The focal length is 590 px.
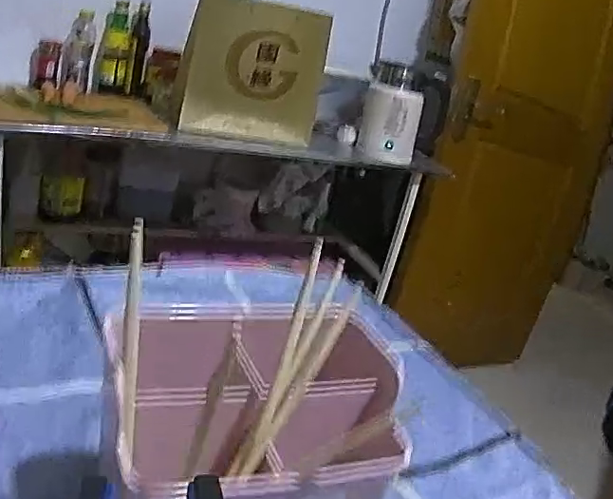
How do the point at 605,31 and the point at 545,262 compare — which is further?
the point at 545,262

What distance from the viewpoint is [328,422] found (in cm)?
30.6

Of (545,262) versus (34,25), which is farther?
(545,262)

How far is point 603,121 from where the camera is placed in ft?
6.247

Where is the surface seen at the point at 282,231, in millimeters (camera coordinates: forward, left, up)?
(1717, 70, 52)

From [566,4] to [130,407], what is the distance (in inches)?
72.50

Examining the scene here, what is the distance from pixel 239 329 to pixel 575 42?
5.912 ft

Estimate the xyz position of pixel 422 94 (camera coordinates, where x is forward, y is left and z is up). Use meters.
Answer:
(1.400, -0.300, 0.383)

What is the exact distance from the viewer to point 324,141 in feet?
4.731

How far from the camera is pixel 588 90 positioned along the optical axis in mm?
1798

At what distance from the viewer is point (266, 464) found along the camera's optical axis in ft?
0.891

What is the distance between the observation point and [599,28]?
169.8 cm

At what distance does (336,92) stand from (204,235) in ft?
1.758

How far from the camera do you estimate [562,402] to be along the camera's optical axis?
209.0cm

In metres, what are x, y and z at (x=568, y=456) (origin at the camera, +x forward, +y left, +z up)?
(1.765, -0.934, -0.642)

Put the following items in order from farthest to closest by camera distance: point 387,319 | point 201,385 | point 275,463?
point 387,319 > point 201,385 > point 275,463

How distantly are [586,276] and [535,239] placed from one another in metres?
1.858

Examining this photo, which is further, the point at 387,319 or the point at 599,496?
the point at 599,496

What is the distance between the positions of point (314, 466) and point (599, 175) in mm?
3627

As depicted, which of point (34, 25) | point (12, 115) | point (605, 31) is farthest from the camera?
point (605, 31)

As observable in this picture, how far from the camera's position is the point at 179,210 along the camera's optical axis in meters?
1.598

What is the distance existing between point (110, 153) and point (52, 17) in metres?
0.407

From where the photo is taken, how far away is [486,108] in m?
1.594
